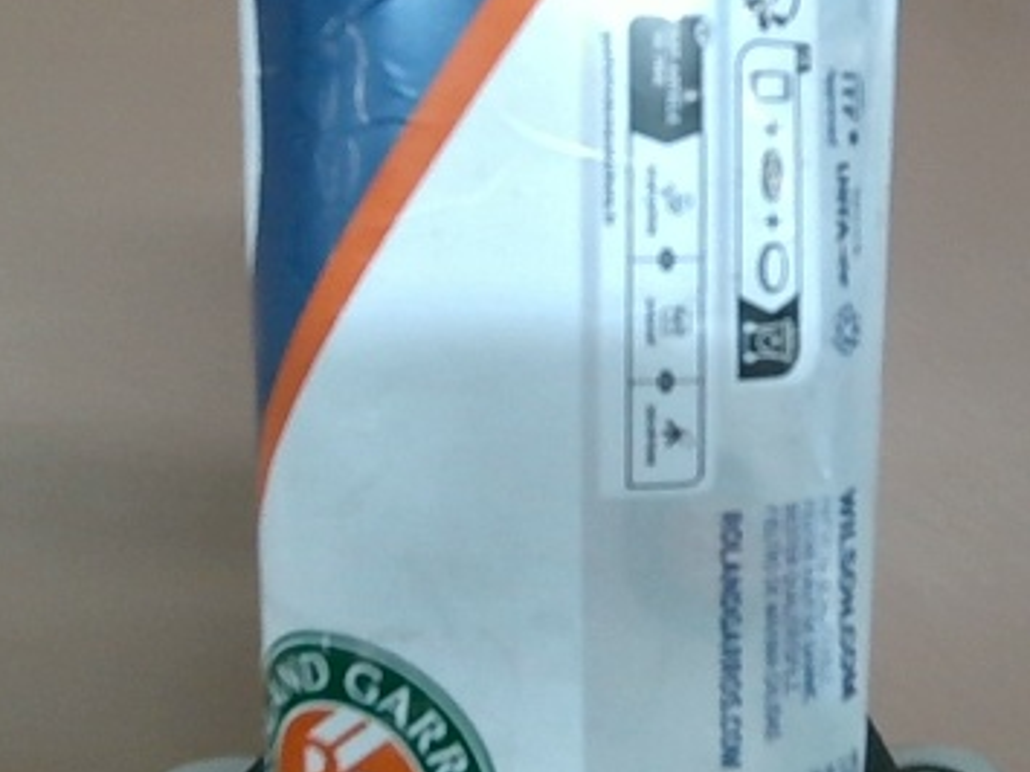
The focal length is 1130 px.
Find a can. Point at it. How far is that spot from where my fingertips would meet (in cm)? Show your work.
Where the fingertips would meet: at (594, 683), depth: about 16.4 cm
Can: at (578, 242), depth: about 10.2 cm
Ahead = object depth - fingertip depth = 10.2 - 16.4 = -6.2 cm
Right of the fingertips: about 0.3 cm
Down from the fingertips: about -6.3 cm
Distance = sqrt(ahead^2 + right^2 + down^2) = sqrt((-6.2)^2 + 0.3^2 + (-6.3)^2) = 8.8 cm
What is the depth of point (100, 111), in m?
0.394
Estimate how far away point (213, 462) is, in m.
0.375
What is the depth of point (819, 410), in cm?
10.9
